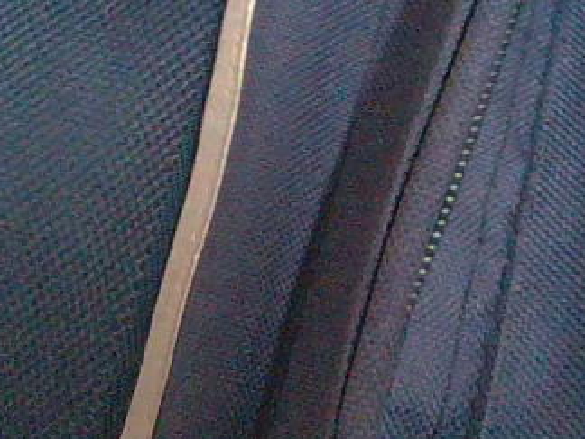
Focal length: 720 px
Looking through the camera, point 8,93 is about 11.0 cm away.
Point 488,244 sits 10.5 cm from the camera.
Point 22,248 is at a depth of 10.5 cm.
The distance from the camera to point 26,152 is 10.7 cm.
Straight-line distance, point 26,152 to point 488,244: 7.0 cm.
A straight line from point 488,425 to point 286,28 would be 6.3 cm long.
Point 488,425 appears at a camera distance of 10.0 cm.
